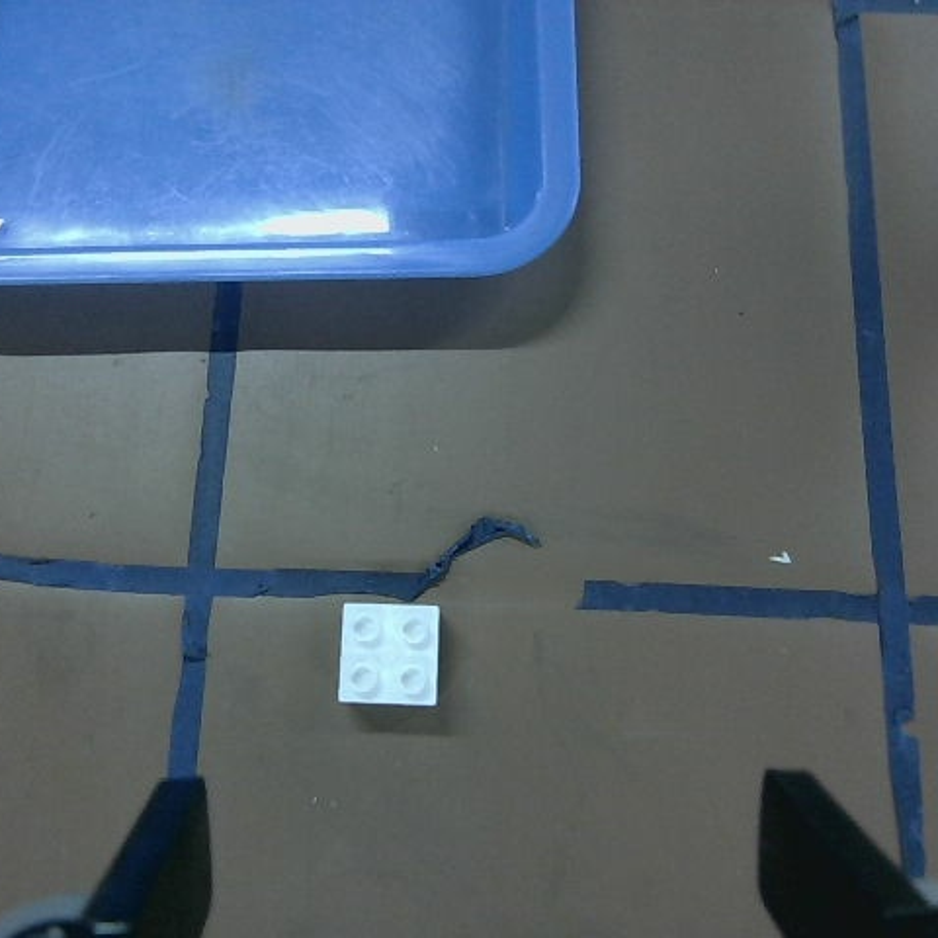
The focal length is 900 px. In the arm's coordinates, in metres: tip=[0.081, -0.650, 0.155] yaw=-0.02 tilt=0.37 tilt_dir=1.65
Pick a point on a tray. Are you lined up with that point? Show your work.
Tray: at (213, 137)
Going straight down, the gripper lands at: (470, 763)
Gap right in the image ≈ -0.095 m
Gap up in the image ≈ 0.241 m
Image right, in the arm's axes = (cos(yaw), sin(yaw)) = (cos(-0.02), sin(-0.02)) = (1.000, -0.020)
Image up, in the arm's axes = (-sin(yaw), cos(yaw)) = (0.020, 1.000)
Move = gap right · image right + gap up · image up = -0.095 · (1.000, -0.020) + 0.241 · (0.020, 1.000) = (-0.090, 0.243) m
New position = tip + move = (0.081, -0.650) + (-0.090, 0.243) = (-0.009, -0.407) m
Length of the move = √((-0.090)² + 0.243²) = 0.259 m
Lined up (within 0.02 m)? 0.259 ≥ 0.02, so no
